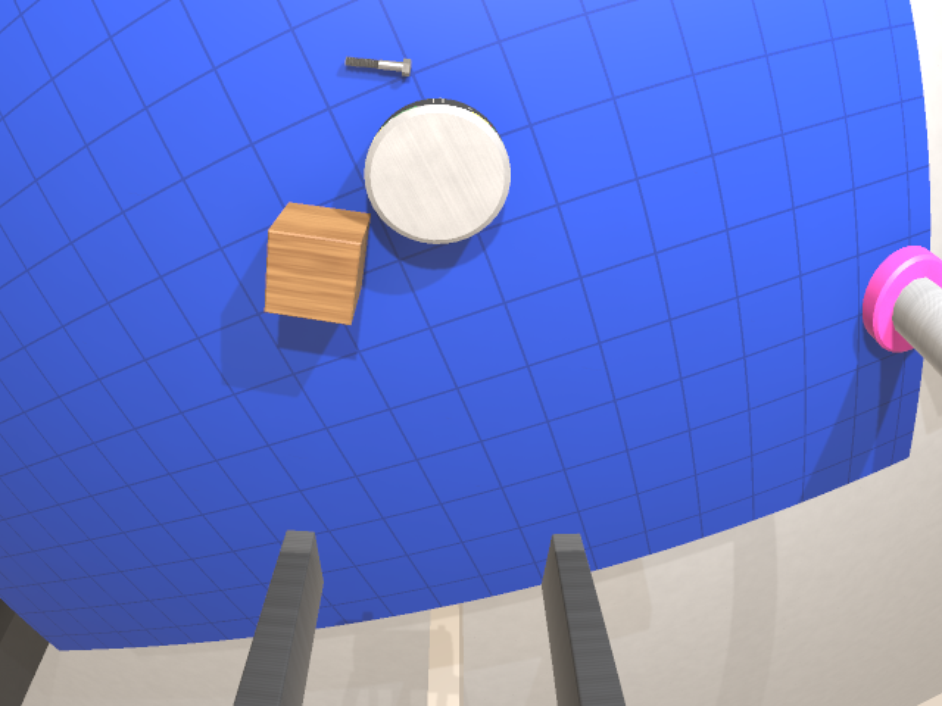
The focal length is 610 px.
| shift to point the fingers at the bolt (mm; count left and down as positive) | (33, -78) |
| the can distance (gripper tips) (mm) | 260 |
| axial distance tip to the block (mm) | 242 |
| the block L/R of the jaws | left |
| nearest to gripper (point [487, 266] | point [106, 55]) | point [487, 266] |
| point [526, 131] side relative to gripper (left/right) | right |
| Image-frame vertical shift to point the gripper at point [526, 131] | up |
